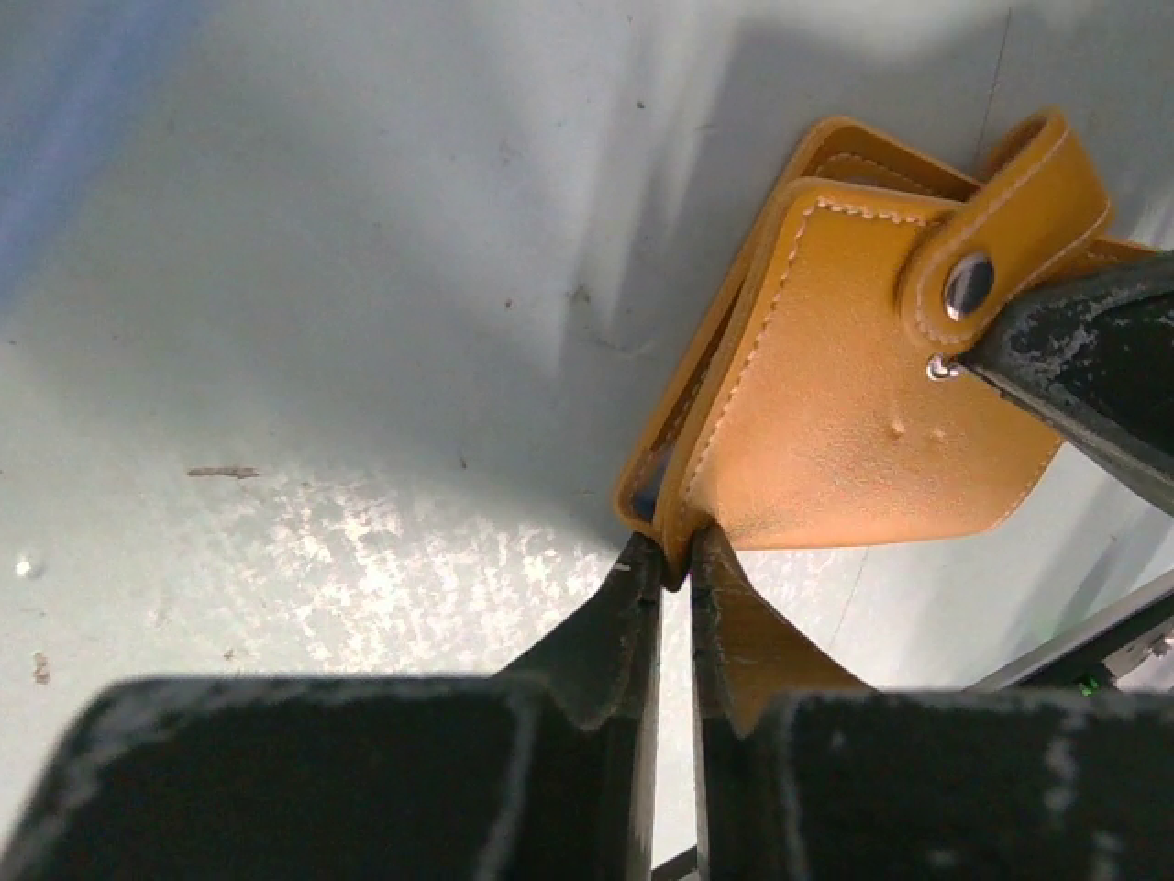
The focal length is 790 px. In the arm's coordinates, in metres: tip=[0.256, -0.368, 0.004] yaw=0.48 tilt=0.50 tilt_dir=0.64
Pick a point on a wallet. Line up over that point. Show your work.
Wallet: pixel (826, 441)
Spot straight below the gripper: (668, 531)
Error right in the picture ≈ 0.025 m
Error up in the picture ≈ 0.023 m
Picture right, in the arm's axes = (cos(yaw), sin(yaw)) = (cos(0.48), sin(0.48)) = (0.887, 0.462)
Picture up, in the arm's axes = (-sin(yaw), cos(yaw)) = (-0.462, 0.887)
Move = error right · picture right + error up · picture up = 0.025 · (0.887, 0.462) + 0.023 · (-0.462, 0.887) = (0.012, 0.032) m
Goal = tip + move = (0.256, -0.368) + (0.012, 0.032) = (0.268, -0.336) m
Length of the move = √(0.012² + 0.032²) = 0.034 m
Already lined up (within 0.02 m)? 0.034 ≥ 0.02, so no
